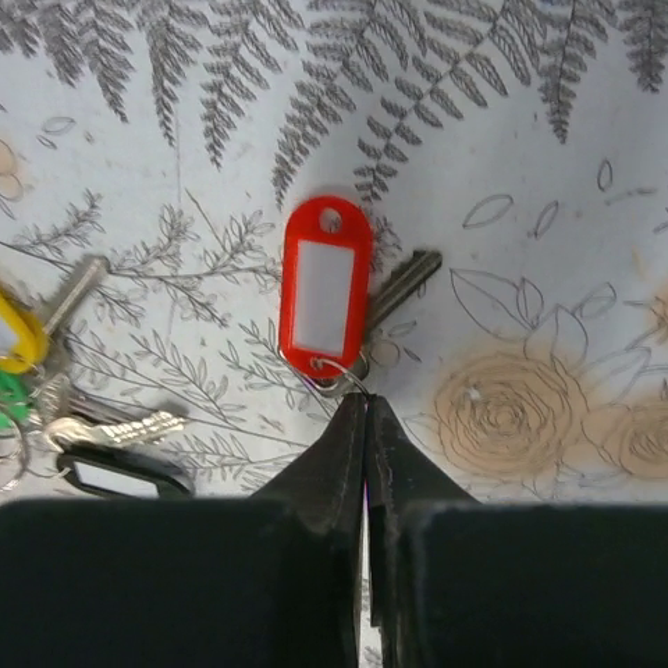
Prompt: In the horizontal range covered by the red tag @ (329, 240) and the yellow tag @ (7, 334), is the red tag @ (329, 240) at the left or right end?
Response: right

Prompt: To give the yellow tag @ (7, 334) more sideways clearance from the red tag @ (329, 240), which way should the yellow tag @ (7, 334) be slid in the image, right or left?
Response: left

